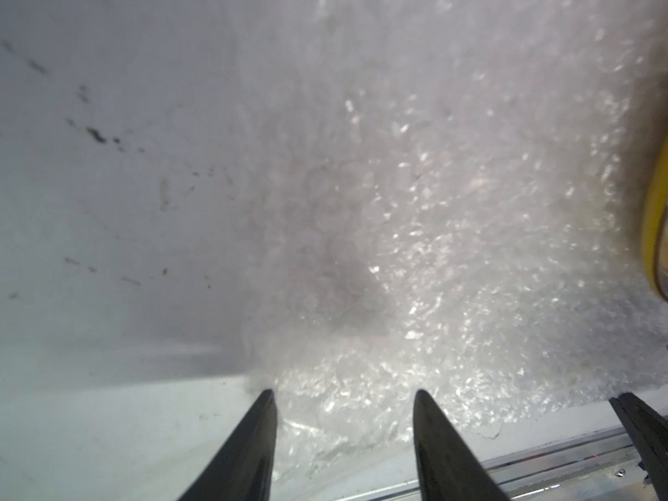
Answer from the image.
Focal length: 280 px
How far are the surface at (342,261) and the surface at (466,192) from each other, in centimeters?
roughly 4.4 centimeters

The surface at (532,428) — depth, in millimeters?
roughly 171 millimeters

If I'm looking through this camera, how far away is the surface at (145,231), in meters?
roughly 0.074 meters

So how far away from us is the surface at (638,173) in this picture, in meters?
roughly 0.092 meters

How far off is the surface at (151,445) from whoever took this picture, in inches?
roughly 4.3 inches

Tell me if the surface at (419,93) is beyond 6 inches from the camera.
no

